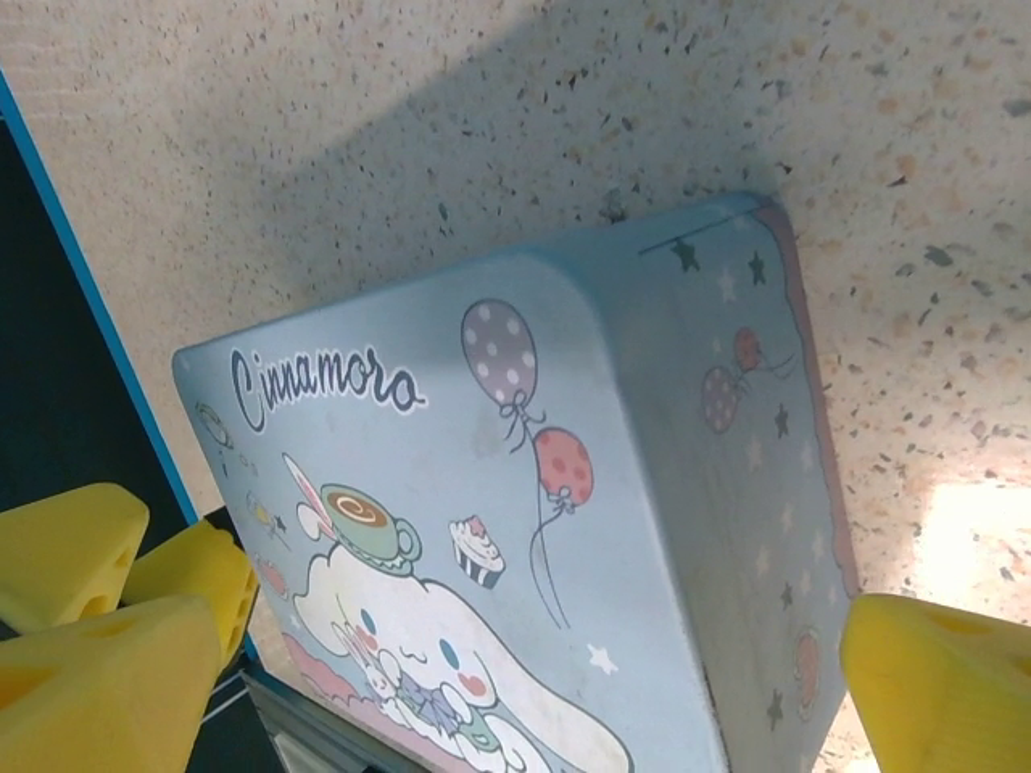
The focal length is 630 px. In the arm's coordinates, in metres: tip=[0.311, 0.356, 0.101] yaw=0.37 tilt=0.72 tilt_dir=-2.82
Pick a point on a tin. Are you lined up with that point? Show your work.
Tin: pixel (532, 533)
Going straight down, the gripper lands at: (568, 591)
Offset right in the picture ≈ -0.007 m
Offset up in the picture ≈ 0.007 m
Picture right, in the arm's axes = (cos(yaw), sin(yaw)) = (cos(0.37), sin(0.37)) = (0.932, 0.362)
Picture up, in the arm's axes = (-sin(yaw), cos(yaw)) = (-0.362, 0.932)
Move = offset right × picture right + offset up × picture up = -0.007 × (0.932, 0.362) + 0.007 × (-0.362, 0.932) = (-0.009, 0.004) m
Goal = tip + move = (0.311, 0.356) + (-0.009, 0.004) = (0.302, 0.360) m
Length of the move = √((-0.009)² + 0.004²) = 0.010 m
Lined up (within 0.02 m)? 0.010 < 0.02, so yes
